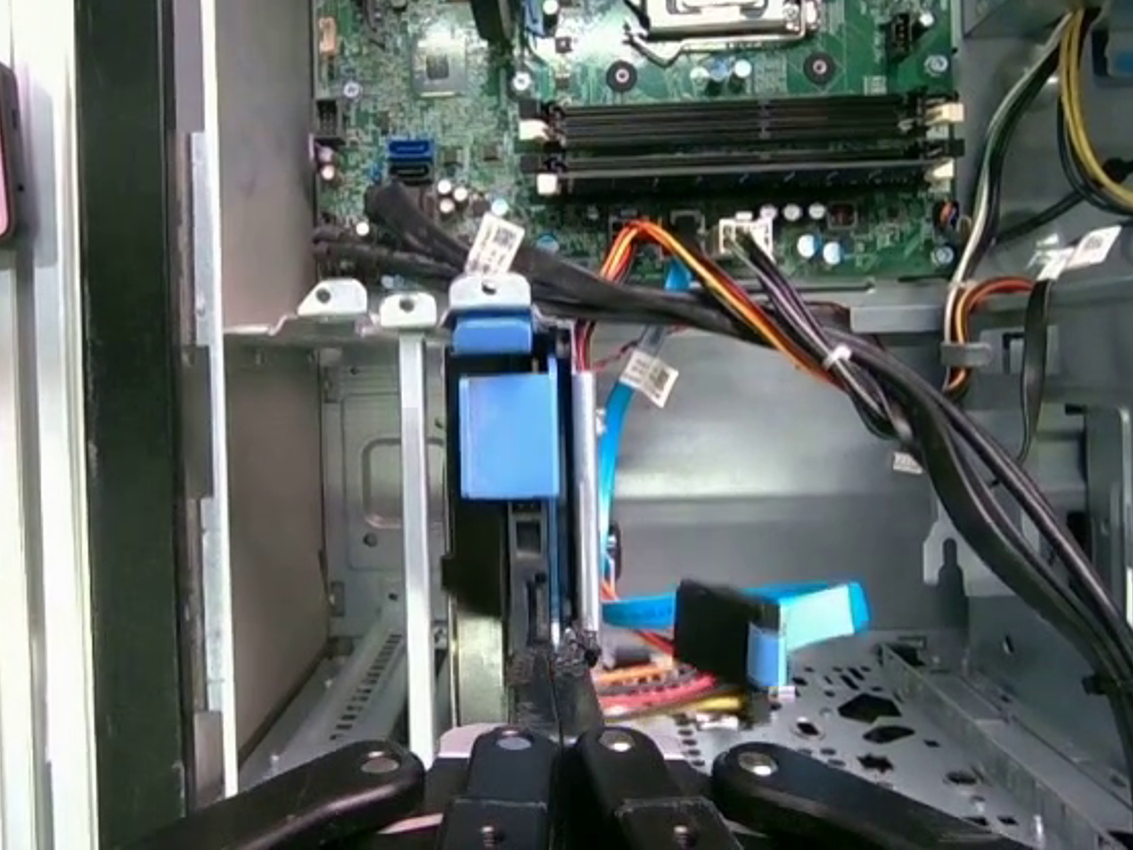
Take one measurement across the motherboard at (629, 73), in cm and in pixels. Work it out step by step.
Physical size ≈ 24.3 cm
Edge pixels: (316, 73), (951, 73)
Size in the image = 951 - 316 = 635 px
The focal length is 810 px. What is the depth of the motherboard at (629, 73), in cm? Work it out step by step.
Depth = focal length · physical size / size in the image = 810 · 24.3 / 635 = 31.0 cm
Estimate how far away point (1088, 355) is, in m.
0.231
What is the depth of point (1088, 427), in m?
0.298
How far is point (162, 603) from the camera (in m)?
0.162
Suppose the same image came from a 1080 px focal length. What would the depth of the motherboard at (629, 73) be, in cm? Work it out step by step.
Depth = focal length · physical size / size in the image = 1080 · 24.3 / 635 = 41.3 cm
